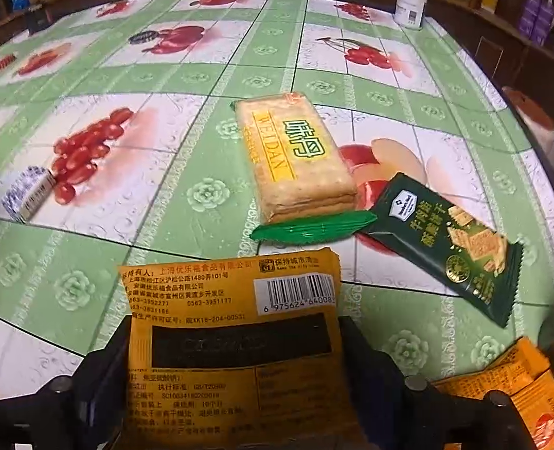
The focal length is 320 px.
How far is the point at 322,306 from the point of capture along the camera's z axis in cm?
10.9

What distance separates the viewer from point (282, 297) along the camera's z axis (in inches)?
4.34

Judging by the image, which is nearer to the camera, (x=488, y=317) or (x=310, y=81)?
(x=488, y=317)

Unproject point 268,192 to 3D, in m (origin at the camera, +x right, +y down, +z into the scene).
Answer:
(-0.004, -0.015, 0.144)

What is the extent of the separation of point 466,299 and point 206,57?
0.918 feet

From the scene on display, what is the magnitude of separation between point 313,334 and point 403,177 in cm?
11.2

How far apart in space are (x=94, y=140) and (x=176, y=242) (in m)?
0.111

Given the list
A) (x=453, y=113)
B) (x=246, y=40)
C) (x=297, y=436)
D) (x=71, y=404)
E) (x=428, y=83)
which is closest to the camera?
(x=71, y=404)

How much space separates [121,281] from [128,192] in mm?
55

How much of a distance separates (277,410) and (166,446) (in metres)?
0.037

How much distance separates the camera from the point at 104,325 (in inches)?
4.60

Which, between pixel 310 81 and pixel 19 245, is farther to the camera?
pixel 310 81

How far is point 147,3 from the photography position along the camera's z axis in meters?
0.411

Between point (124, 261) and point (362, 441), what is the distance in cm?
13.1

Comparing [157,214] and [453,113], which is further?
[453,113]

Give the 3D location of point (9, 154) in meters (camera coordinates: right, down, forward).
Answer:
(-0.209, -0.060, 0.181)

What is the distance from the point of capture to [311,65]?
0.260m

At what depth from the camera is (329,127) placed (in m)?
0.203

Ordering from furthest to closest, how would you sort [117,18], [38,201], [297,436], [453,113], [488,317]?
[117,18], [453,113], [38,201], [488,317], [297,436]

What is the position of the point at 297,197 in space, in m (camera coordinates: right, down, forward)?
(0.009, -0.012, 0.141)

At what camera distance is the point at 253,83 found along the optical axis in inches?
9.22

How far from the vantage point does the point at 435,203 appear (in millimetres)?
157

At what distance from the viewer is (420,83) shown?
0.863 ft
